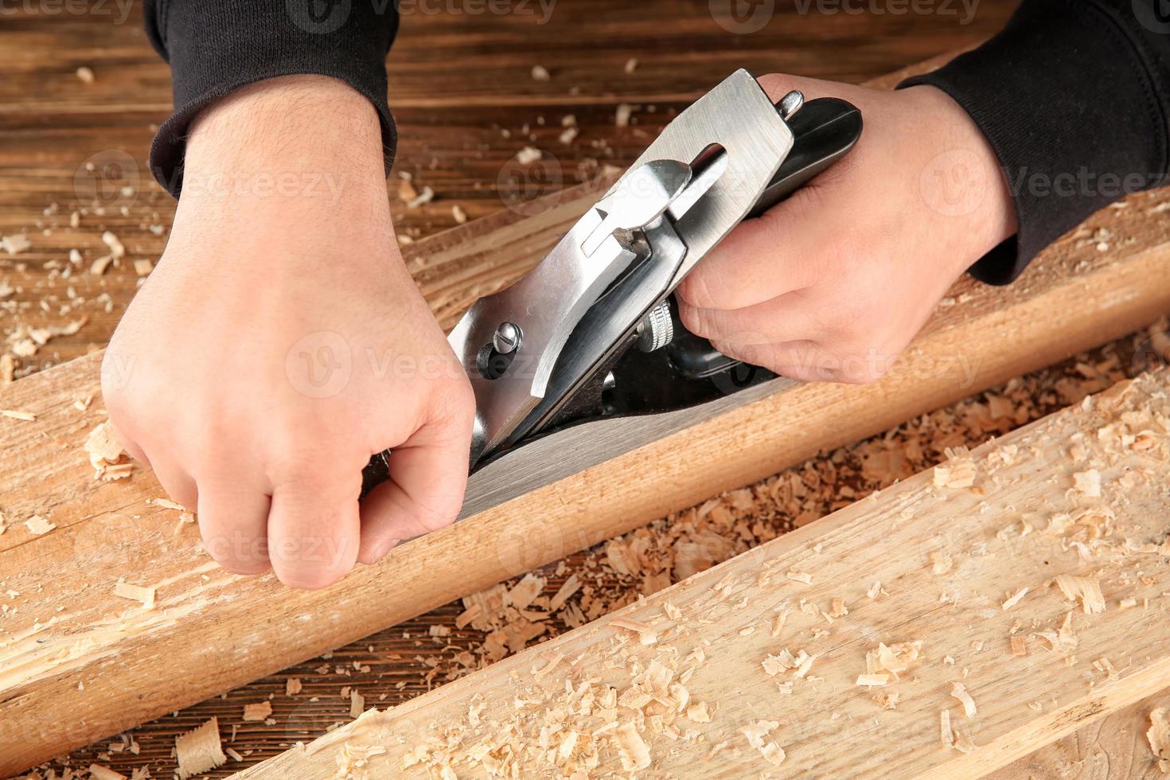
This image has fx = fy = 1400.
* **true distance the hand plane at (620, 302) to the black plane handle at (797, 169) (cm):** 7.3
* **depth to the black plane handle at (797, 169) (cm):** 46.0
